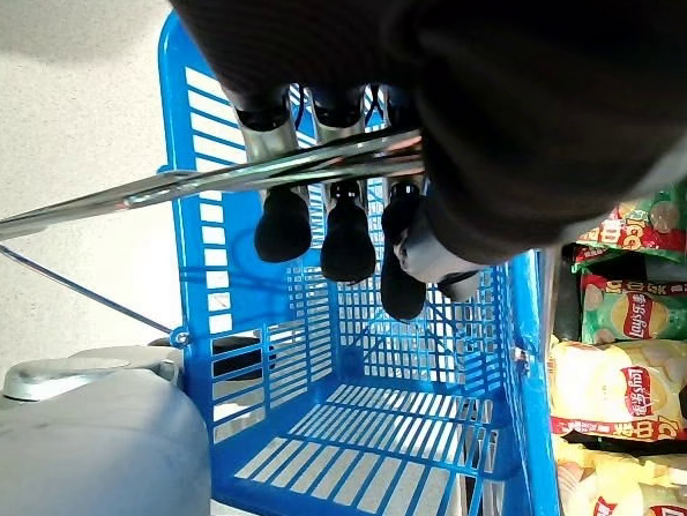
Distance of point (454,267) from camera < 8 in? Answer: Yes.
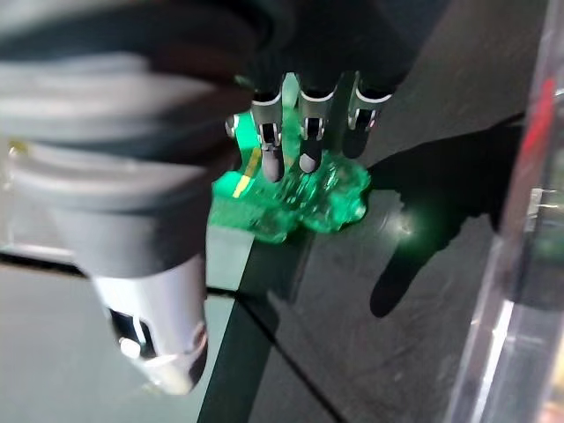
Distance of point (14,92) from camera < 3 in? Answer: Yes.
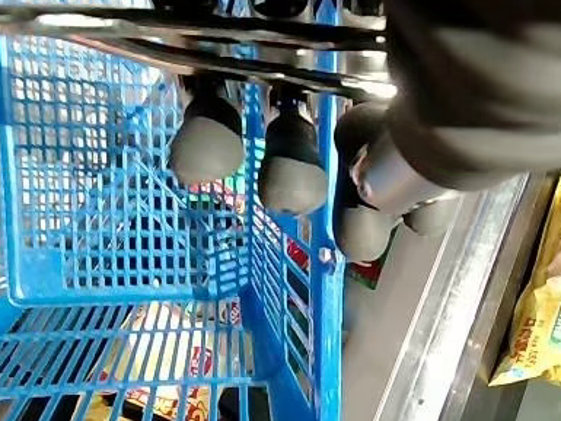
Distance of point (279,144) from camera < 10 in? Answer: Yes.
